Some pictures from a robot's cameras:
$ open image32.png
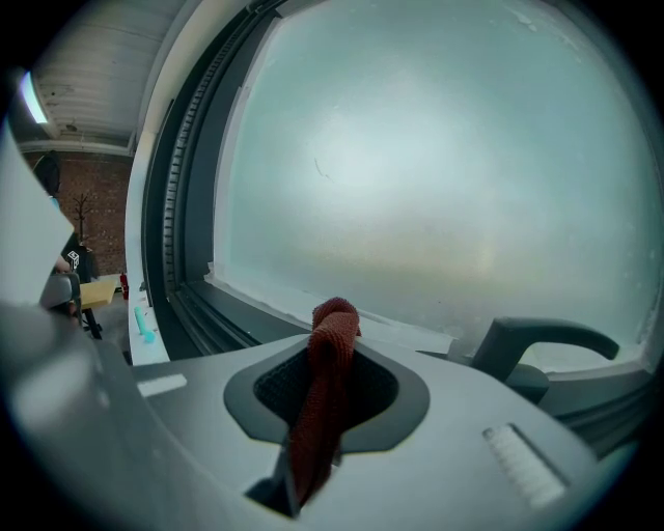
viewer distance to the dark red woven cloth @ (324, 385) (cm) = 7.7
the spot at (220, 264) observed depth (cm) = 23.8
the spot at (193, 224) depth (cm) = 20.9
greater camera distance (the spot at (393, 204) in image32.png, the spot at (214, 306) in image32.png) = spot at (214, 306) in image32.png
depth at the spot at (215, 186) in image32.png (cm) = 22.7
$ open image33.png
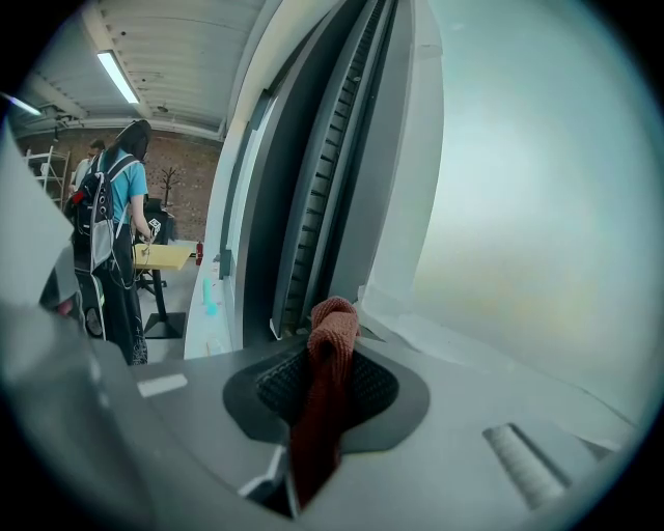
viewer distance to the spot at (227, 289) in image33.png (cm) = 133.0
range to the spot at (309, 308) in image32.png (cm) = 15.5
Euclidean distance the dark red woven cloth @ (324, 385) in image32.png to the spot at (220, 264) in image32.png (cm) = 25.8
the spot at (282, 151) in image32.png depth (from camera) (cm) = 15.6
